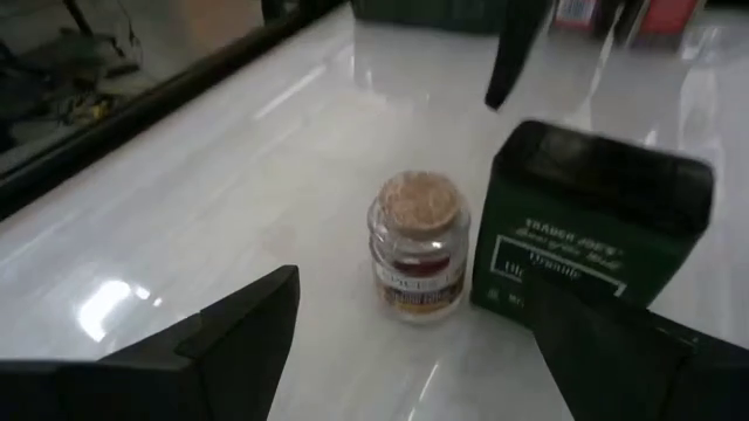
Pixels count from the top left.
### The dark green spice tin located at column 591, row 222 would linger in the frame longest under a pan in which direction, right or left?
right

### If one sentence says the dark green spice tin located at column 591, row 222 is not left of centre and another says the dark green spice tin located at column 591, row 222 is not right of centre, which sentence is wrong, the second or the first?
the second

